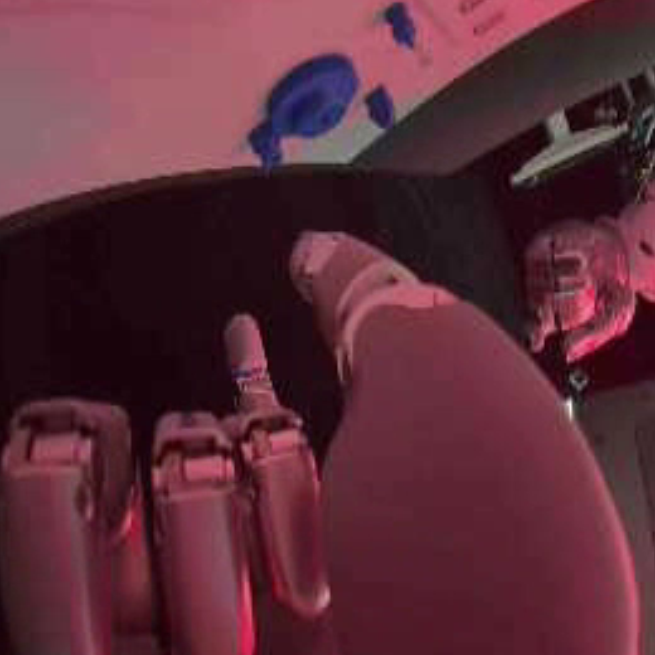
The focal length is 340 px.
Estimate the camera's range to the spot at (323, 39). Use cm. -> 16.8 cm
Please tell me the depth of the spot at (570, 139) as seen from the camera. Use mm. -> 1244 mm
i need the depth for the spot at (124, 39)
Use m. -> 0.102 m
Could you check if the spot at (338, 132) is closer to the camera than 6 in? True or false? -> False
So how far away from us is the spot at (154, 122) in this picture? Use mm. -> 160 mm
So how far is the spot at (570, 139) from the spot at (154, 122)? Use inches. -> 68.1 in
